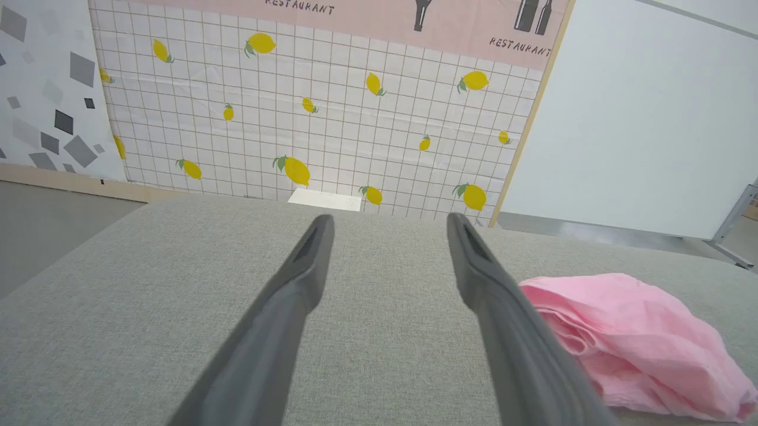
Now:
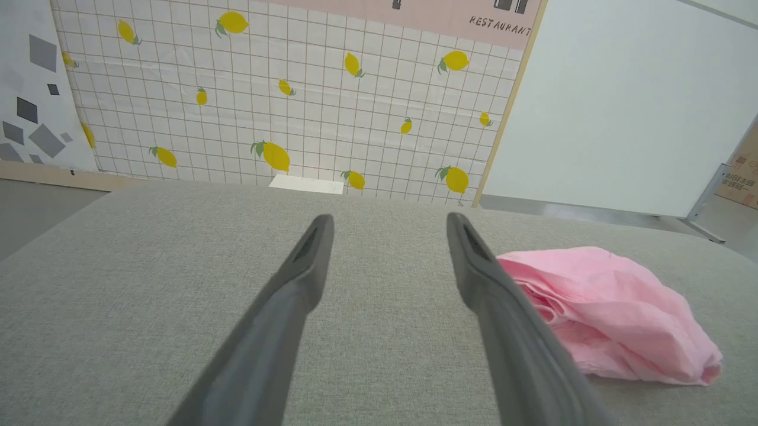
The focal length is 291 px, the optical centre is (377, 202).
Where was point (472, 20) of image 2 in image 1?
[492, 41]
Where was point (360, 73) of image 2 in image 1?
[381, 92]
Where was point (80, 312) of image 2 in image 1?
[119, 325]
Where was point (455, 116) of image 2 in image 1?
[473, 134]
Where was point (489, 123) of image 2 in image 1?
[508, 141]
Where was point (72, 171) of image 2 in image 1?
[102, 181]
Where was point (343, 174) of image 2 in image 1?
[361, 189]
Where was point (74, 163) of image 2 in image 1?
[105, 173]
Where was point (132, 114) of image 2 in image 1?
[162, 128]
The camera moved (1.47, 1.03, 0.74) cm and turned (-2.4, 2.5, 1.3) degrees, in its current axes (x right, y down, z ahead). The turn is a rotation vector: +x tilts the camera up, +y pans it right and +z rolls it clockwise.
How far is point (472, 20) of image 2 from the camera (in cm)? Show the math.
Same point in image 1: (492, 41)
Lens distortion: small
Without the rotation = (492, 41) rotated by (2.4, -2.5, -1.3) degrees = (476, 25)
Parallax in y = 25 - 20 = 5 px, too small to triangulate
Depth by eye ≈ 75.2 cm
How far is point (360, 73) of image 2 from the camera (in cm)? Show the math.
Same point in image 1: (381, 92)
Lens distortion: small
Without the rotation = (381, 92) rotated by (2.4, -2.5, -1.3) degrees = (366, 78)
Parallax in x = 366 - 360 = 6 px, too small to triangulate
Depth by eye ≈ 80.4 cm
